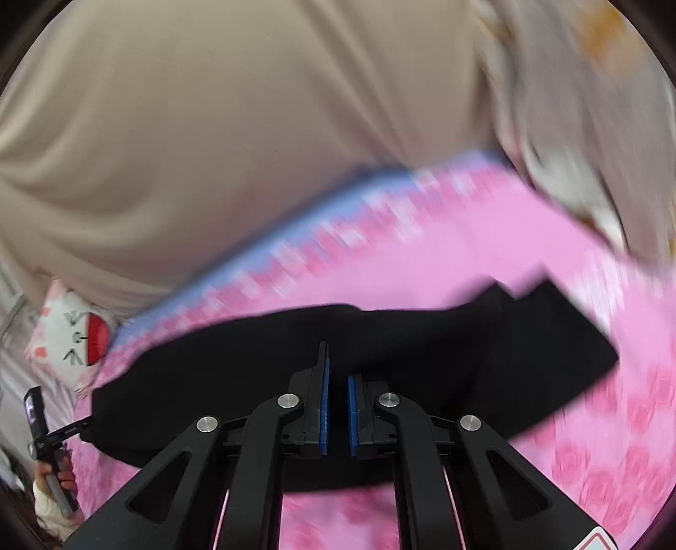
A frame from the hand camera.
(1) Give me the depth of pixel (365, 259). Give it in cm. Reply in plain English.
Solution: Relative to the camera, pixel (365, 259) sits at a depth of 38.6 centimetres.
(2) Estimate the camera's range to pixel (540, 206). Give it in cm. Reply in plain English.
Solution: Measured from the camera, pixel (540, 206) is 27.2 centimetres away.
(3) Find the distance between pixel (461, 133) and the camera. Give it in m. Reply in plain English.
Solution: The distance between the lens and pixel (461, 133) is 0.330 metres.
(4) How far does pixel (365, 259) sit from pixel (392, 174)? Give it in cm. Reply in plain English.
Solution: Taking depth into account, pixel (392, 174) and pixel (365, 259) are 18.4 centimetres apart.
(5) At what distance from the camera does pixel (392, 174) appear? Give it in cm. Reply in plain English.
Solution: In this image, the depth of pixel (392, 174) is roughly 44.4 centimetres.
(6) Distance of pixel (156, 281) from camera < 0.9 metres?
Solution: yes
